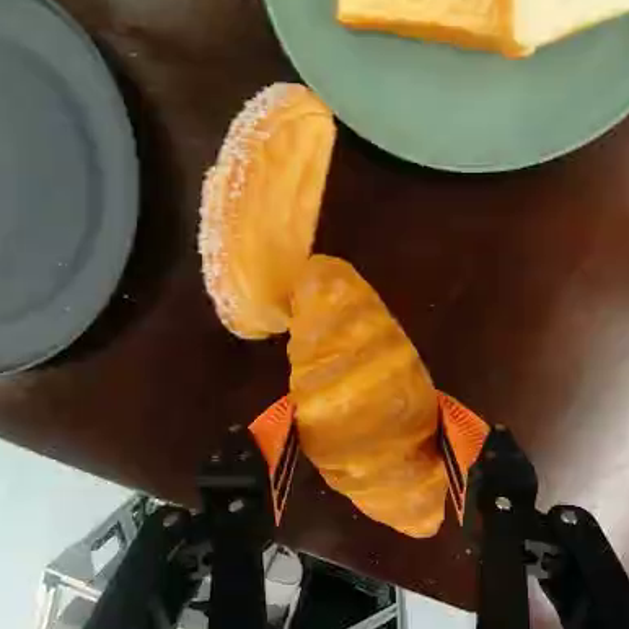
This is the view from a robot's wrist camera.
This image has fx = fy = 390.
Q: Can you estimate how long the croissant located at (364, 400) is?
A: 11.5 cm
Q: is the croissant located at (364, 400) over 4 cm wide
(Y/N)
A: Y
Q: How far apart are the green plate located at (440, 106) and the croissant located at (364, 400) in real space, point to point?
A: 19.0 cm
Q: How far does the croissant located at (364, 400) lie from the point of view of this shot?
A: 15.6 cm
